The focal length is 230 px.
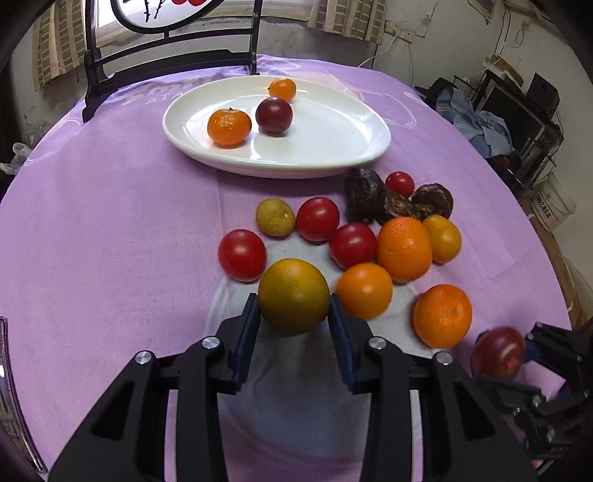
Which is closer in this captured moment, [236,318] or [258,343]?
[236,318]

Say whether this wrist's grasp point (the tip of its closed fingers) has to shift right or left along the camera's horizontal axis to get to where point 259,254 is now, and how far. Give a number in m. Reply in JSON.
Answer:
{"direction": "left", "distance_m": 0.019}

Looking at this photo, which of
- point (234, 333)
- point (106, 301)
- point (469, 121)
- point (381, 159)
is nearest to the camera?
point (234, 333)

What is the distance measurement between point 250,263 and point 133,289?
0.086 metres

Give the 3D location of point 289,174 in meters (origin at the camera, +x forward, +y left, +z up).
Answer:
(0.163, 0.003, 0.051)

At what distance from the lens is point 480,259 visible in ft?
0.595

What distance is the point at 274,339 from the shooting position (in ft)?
0.408

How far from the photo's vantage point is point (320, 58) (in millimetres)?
824

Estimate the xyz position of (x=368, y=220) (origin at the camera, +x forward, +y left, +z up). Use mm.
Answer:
(165, -57, 18)

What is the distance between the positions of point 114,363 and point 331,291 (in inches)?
6.03

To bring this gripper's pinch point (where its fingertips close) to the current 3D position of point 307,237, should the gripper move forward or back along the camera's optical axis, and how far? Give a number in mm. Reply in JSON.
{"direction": "forward", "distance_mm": 22}

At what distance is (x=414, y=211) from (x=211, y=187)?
0.573 feet

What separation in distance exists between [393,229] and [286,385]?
0.115 metres

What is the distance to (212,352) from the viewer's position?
0.237ft

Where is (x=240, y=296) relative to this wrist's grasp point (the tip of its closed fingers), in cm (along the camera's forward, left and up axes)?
(0.6, 3.2, 0.3)

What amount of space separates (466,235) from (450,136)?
0.909 ft

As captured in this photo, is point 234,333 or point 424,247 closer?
point 234,333

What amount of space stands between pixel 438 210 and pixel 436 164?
140 mm

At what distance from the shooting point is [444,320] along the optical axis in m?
0.114

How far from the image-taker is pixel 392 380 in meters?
0.057

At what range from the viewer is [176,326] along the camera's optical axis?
0.389ft

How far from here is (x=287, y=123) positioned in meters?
0.210

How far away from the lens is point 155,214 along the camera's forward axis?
0.158 metres

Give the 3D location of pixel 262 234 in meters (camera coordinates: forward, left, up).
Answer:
(0.161, 0.022, 0.006)

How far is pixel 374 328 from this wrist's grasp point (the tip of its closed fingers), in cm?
5.7

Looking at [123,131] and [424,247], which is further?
[123,131]

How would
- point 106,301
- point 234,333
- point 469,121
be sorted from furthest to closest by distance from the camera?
point 469,121 > point 106,301 > point 234,333
